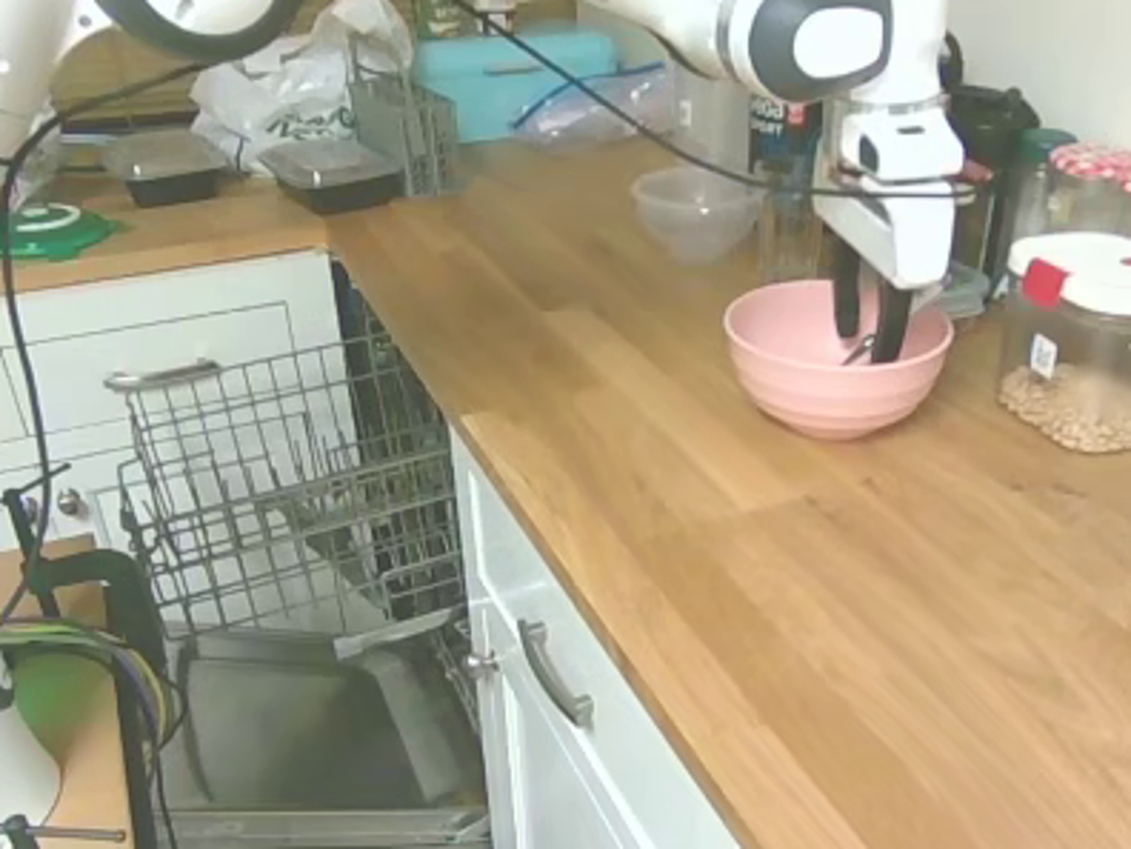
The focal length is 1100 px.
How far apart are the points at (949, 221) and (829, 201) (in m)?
0.158
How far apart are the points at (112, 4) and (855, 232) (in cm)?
55.2
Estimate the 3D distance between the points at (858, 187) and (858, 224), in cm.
2.9
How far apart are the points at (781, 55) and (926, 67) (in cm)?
13.1
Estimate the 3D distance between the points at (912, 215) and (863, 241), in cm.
8.2
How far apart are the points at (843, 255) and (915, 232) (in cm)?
15.3
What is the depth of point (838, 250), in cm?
94.8
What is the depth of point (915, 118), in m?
0.809
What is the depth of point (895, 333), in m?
0.882
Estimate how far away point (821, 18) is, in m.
0.729
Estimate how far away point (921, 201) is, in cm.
78.8
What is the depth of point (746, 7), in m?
0.739
